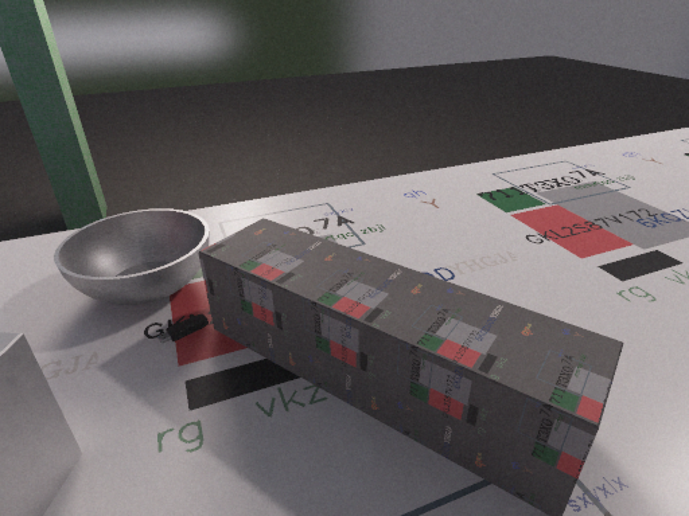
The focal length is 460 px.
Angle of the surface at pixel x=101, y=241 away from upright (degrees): 22
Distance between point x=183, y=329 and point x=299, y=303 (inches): 4.4
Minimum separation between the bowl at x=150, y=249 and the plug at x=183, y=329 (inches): 1.1
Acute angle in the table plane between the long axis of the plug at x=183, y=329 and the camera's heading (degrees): 49
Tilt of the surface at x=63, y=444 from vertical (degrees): 0
